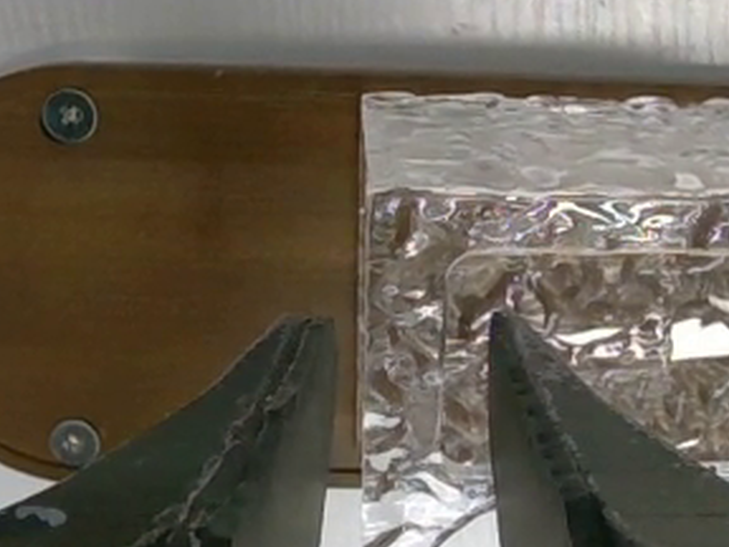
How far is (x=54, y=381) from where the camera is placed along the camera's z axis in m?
0.23

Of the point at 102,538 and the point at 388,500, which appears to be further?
the point at 388,500

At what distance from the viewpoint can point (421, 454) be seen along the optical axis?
0.15 metres

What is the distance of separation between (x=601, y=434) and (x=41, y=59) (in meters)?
0.18

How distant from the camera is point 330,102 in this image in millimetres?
214

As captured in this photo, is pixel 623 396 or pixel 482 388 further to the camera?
pixel 623 396

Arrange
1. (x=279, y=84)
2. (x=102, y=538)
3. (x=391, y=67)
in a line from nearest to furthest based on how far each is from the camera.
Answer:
(x=102, y=538) → (x=279, y=84) → (x=391, y=67)

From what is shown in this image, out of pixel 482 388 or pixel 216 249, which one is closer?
pixel 482 388

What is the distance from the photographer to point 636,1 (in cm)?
23.4

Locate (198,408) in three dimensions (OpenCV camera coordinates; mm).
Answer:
(-17, 14, 105)

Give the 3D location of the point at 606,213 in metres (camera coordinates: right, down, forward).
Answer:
(0.034, -0.008, 0.139)

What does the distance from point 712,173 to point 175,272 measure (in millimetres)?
124

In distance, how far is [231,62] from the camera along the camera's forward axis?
0.24 metres

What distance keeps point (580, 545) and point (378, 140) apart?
4.31 inches

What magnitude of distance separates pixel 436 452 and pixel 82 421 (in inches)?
4.57

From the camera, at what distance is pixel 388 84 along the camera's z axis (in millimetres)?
216

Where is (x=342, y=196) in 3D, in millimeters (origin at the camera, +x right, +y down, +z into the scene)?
(-5, -17, 222)

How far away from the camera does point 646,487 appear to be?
82 millimetres

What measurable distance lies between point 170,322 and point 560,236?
0.12 metres

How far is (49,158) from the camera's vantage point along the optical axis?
0.22m

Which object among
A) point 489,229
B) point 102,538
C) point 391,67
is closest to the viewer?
point 102,538

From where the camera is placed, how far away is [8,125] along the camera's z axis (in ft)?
0.70
